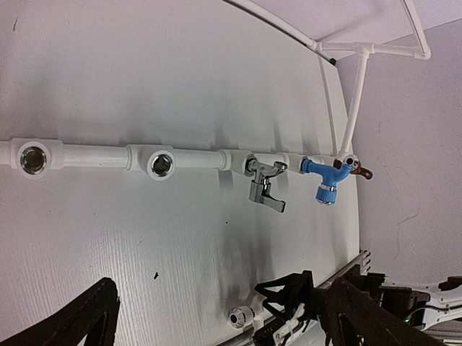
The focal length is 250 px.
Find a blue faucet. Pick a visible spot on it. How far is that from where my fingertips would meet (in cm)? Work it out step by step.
Where the fingertips would meet: at (225, 292), depth ~ 9.4 cm
Blue faucet: at (333, 176), depth ~ 41.6 cm
Forward = object depth - fingertip depth = 41.6 - 9.4 = 32.2 cm
Right of the fingertips ~ 19.6 cm
Down from the fingertips ~ -3.8 cm
Distance = sqrt(forward**2 + right**2 + down**2) = sqrt(32.2**2 + 19.6**2 + (-3.8)**2) = 37.9 cm
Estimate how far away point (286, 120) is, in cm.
55.5
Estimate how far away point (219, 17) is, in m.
0.460
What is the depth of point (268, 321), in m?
0.444
